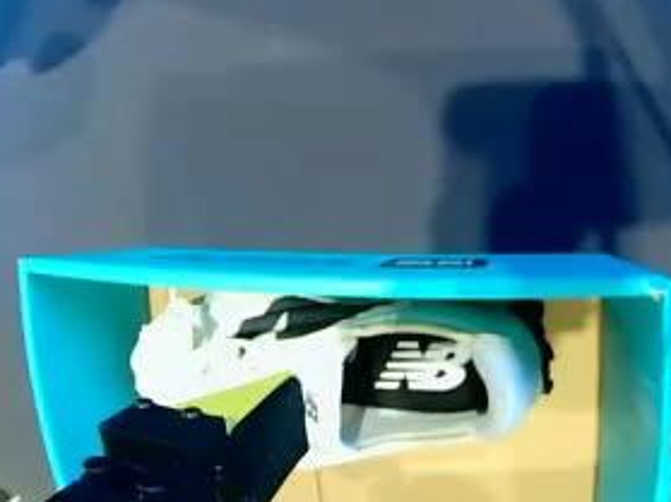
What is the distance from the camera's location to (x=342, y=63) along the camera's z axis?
35.7 cm

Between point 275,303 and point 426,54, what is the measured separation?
0.199 metres

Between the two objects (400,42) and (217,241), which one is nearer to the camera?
(400,42)

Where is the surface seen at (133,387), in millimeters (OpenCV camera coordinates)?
(-176, 115, 397)

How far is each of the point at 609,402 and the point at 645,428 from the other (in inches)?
3.32

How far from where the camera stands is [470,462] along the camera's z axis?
1.109 ft

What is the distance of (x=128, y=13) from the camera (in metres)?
0.428

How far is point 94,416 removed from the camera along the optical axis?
1.137 ft

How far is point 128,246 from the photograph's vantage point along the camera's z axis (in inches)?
16.96

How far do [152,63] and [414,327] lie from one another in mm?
331

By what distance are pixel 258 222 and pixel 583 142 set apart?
0.793ft

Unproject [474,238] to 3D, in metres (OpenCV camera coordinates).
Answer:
(0.093, -0.008, 0.332)

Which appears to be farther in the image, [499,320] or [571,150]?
[571,150]

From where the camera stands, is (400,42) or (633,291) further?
(400,42)

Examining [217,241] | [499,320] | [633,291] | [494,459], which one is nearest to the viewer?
[633,291]

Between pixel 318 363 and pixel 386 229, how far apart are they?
133mm

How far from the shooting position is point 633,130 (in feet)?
0.957

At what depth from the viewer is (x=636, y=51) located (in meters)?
0.287

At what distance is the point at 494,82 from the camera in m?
0.322

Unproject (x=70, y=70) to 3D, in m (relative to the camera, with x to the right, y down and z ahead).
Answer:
(-0.288, -0.167, 0.456)

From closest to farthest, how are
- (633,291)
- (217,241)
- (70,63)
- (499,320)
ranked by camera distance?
(633,291)
(499,320)
(217,241)
(70,63)

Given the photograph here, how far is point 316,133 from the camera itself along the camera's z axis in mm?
366

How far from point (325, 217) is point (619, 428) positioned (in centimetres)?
24.1
